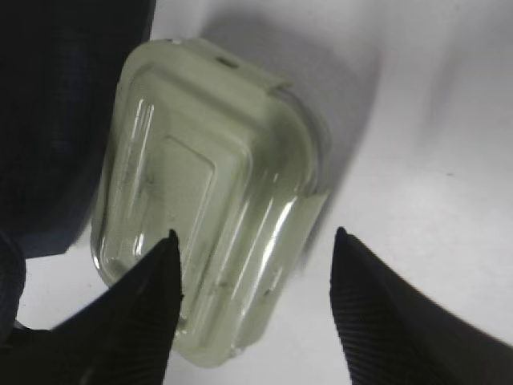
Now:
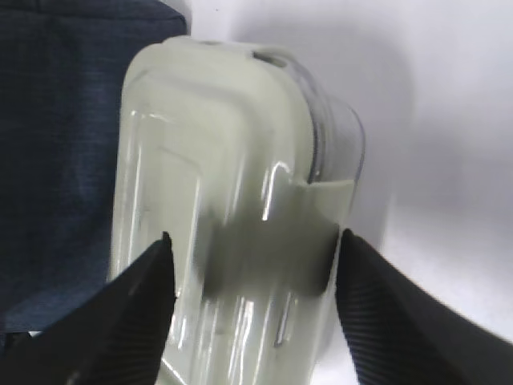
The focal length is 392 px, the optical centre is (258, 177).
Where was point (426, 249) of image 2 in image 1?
[353, 218]
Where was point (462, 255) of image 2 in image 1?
[376, 224]
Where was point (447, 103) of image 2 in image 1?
[383, 126]
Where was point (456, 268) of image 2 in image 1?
[371, 231]
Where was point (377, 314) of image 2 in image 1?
on the gripper
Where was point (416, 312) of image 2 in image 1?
on the gripper
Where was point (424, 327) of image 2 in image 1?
on the gripper
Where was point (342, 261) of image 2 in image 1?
on the gripper
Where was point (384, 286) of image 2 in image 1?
on the gripper
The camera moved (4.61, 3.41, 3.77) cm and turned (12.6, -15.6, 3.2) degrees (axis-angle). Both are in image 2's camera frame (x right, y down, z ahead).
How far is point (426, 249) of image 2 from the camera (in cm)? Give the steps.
In image 1: (353, 218)
Lens distortion: small
Without the rotation = (353, 218) rotated by (-12.6, 15.6, -3.2) degrees = (492, 310)
Disparity in x = 492 - 426 = 66 px
Pixels from centre = 492 - 258 = 234 px
Depth = (focal length * move right - pixels from centre * move ahead) / disparity = (392 * 4.61 - 234 * 3.77) / 66 = (1807.12 - 882.18) / 66 = 924.94 / 66 = 14.0 cm
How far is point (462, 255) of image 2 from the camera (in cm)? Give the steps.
In image 1: (376, 224)
Lens distortion: small
Without the rotation = (376, 224) rotated by (-12.6, 15.6, -3.2) degrees = (524, 318)
Disparity in y = 318 - 255 = 63 px
Pixels from centre = 318 - 177 = 141 px
Depth = (focal length * move down - pixels from centre * move ahead) / disparity = (392 * 3.41 - 141 * 3.77) / 63 = (1336.72 - 531.57) / 63 = 805.15 / 63 = 12.8 cm
